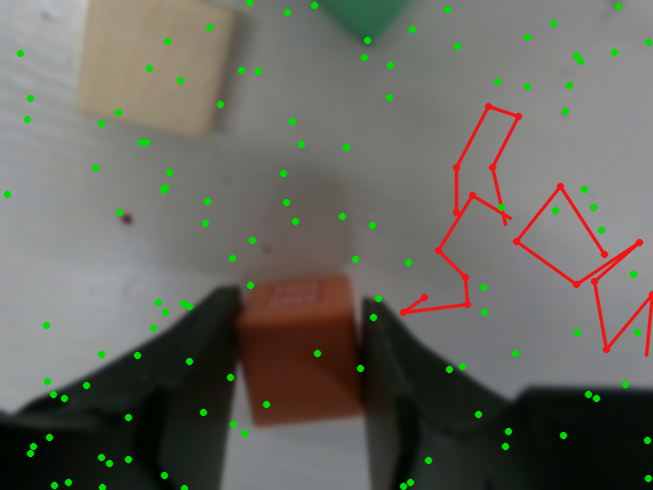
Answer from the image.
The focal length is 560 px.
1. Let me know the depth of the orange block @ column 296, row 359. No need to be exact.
Roughly 14 cm
